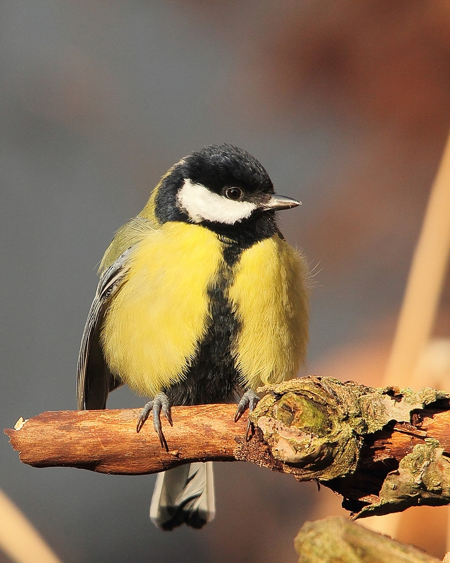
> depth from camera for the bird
About 25.6 cm
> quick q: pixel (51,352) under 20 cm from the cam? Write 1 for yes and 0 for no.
0
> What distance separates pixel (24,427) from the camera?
About 23.5 cm
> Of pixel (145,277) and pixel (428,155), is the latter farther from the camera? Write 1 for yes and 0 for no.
1
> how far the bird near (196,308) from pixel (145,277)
About 2.0 cm
